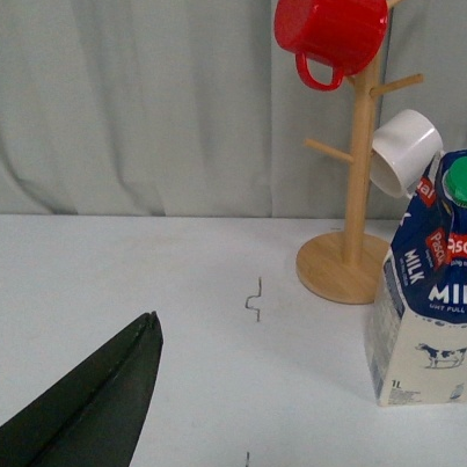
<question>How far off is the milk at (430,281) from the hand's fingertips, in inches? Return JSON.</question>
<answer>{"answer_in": 8.7}</answer>
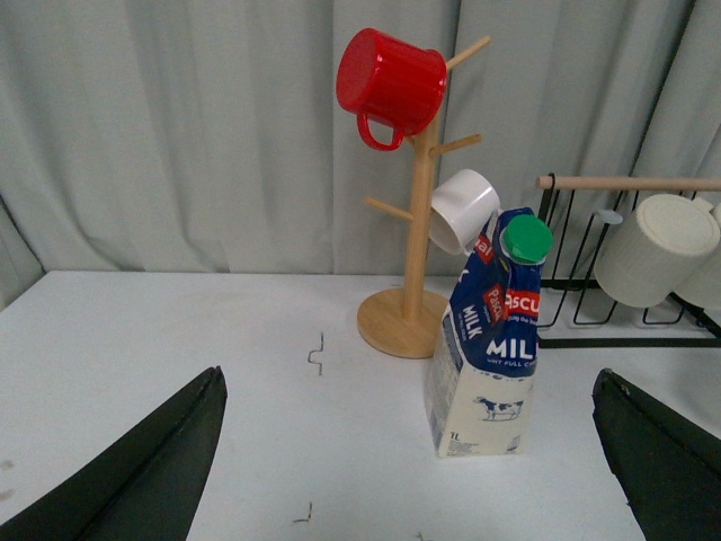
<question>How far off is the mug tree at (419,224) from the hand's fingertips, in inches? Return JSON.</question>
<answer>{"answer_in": 14.1}</answer>
